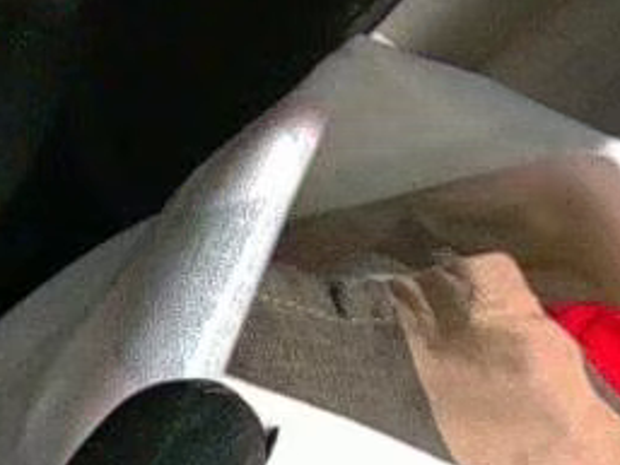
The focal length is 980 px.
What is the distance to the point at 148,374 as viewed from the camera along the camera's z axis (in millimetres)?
143

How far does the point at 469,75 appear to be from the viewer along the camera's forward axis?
239 mm

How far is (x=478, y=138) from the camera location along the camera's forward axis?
0.242m

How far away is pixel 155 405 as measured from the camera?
9.3 centimetres

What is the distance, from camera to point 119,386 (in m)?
0.142

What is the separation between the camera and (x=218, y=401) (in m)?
0.095

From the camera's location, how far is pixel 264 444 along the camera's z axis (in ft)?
0.331
